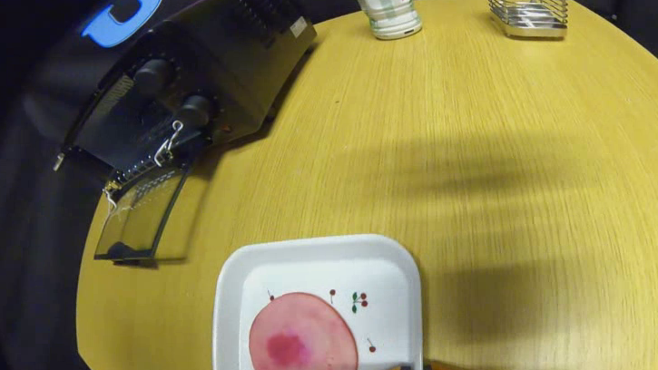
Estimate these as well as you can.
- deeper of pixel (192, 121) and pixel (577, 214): Pixel (192, 121)
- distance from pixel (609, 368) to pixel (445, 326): 98 mm
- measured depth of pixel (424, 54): 280 mm
